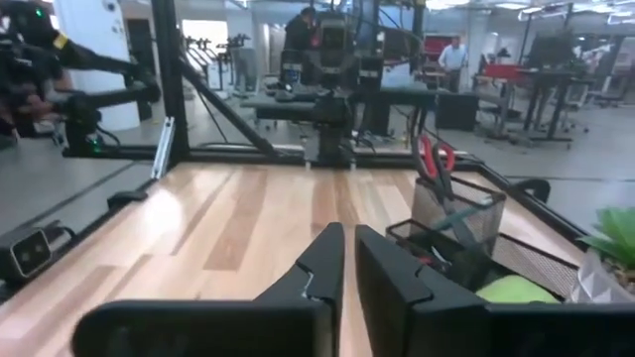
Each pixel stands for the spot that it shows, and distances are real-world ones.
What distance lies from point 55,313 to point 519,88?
14.961 feet

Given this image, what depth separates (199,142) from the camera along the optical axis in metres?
0.791

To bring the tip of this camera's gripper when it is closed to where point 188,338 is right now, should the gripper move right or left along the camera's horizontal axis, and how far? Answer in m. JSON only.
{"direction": "left", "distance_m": 0.025}

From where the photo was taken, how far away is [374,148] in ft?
2.769

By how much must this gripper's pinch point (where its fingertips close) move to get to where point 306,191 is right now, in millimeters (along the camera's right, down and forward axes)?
(-35, 5, 527)

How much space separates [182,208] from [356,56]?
1.386 ft

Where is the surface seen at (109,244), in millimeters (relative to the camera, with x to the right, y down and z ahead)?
(-289, 89, 441)

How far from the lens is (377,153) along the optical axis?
823 mm

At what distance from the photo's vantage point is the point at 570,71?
3.717 m

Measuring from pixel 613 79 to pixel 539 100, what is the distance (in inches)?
32.20

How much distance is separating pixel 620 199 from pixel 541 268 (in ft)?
10.720

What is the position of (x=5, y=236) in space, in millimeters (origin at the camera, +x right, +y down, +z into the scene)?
(-349, 63, 355)

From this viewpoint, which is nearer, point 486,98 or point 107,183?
point 107,183

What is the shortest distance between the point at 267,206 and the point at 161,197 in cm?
19.8

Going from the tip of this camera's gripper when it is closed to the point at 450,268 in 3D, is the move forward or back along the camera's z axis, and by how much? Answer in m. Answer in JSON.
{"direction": "forward", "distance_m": 0.266}

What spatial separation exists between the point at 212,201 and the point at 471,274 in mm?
427

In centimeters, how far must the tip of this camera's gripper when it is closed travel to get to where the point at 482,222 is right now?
33.3

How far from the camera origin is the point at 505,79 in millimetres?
3782

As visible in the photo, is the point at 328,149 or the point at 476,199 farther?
the point at 328,149

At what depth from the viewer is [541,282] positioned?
1.315 feet

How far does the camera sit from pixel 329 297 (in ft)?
0.197

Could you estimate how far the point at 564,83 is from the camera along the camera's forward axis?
375.7 centimetres

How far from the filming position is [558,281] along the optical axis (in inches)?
15.91

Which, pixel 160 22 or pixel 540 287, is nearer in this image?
pixel 540 287

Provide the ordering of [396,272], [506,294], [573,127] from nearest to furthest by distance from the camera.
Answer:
1. [396,272]
2. [506,294]
3. [573,127]

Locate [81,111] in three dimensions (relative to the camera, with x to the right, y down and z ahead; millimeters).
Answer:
(-536, -155, 722)

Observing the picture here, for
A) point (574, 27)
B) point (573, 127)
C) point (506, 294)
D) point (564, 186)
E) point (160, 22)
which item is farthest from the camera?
point (573, 127)
